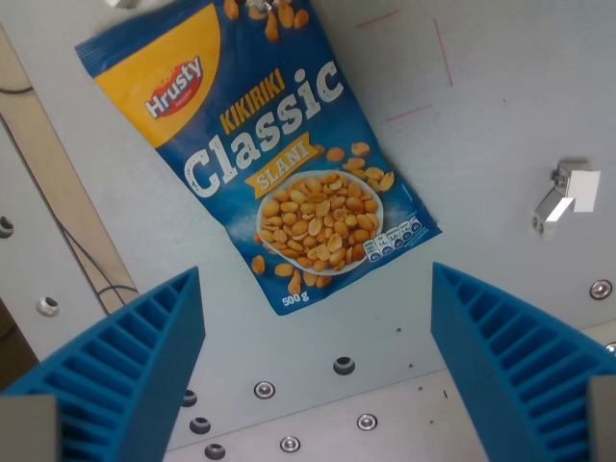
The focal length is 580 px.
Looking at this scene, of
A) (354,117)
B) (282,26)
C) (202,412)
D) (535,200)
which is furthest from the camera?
(202,412)

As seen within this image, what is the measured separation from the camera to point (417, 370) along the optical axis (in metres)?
0.50

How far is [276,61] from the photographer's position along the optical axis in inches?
14.26

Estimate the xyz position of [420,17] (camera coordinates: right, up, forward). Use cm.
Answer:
(7.2, 14.7, 38.2)

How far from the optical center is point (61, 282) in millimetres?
458

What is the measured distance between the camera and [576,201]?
416mm

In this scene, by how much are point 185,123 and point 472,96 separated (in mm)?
195

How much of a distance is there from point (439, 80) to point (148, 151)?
0.682ft

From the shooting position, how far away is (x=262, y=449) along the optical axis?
1.740 ft

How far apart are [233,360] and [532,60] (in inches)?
12.68

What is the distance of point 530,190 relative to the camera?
17.04 inches

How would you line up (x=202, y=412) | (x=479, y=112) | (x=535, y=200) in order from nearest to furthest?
(x=479, y=112)
(x=535, y=200)
(x=202, y=412)

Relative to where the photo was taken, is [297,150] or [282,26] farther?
[297,150]

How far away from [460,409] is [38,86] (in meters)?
0.42

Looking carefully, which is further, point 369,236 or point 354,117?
point 369,236

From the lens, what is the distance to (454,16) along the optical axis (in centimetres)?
38.3

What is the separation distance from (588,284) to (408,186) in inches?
6.91

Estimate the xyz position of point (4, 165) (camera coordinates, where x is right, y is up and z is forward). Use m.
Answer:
(-0.217, 0.056, 0.419)

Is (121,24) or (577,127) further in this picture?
(577,127)

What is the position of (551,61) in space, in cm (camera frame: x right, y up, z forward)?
(16.2, 12.3, 39.5)

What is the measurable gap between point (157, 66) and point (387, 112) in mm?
155

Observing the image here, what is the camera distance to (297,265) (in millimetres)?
431

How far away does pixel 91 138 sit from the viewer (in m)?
0.41
